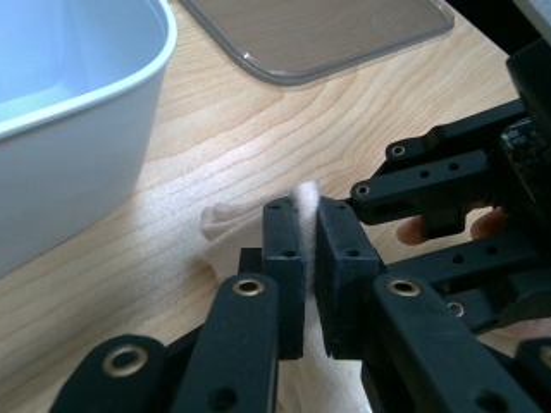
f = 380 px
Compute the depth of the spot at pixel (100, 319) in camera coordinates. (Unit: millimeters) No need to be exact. About 134 mm
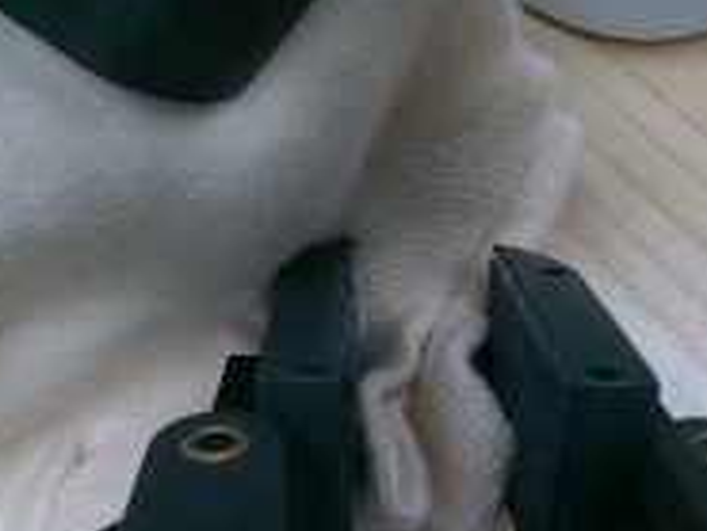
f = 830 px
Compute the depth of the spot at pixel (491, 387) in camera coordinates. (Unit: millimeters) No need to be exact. About 89 mm
